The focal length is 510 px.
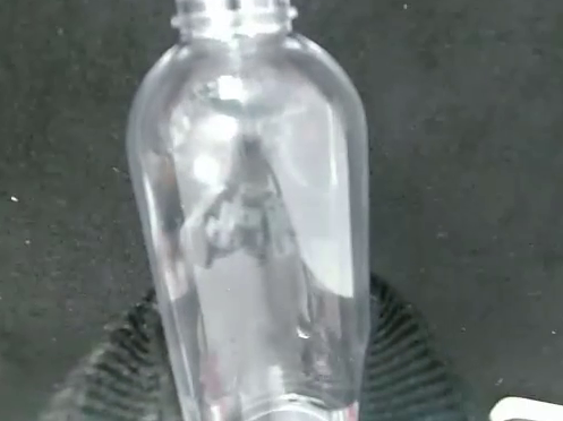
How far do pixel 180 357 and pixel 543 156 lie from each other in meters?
0.121

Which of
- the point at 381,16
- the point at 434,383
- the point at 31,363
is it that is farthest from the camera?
the point at 31,363

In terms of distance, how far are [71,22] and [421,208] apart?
0.371 ft

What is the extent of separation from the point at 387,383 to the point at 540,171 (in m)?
0.099

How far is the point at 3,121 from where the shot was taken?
14.8cm

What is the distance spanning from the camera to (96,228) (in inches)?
6.36

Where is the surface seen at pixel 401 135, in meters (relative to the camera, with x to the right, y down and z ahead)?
(0.036, -0.022, 0.153)

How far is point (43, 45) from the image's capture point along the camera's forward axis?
141mm

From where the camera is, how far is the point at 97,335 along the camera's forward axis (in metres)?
0.177

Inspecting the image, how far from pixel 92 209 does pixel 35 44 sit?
4.8 centimetres

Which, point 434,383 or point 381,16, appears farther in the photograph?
point 381,16

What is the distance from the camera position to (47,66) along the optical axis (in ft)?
0.468

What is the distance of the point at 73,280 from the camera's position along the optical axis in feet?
0.553

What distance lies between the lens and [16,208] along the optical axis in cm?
15.8

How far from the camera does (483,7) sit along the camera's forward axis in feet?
0.459

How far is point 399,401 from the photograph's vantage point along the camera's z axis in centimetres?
8.7

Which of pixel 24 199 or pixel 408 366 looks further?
pixel 24 199

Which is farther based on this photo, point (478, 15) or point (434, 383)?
point (478, 15)

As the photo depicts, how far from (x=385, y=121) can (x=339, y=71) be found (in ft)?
0.068

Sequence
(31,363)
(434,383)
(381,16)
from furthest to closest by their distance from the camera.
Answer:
(31,363)
(381,16)
(434,383)

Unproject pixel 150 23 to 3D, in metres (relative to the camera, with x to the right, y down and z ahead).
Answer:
(-0.035, -0.050, 0.139)

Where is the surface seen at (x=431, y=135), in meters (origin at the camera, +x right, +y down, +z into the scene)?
(0.044, -0.022, 0.153)

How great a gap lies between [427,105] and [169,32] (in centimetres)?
7.5
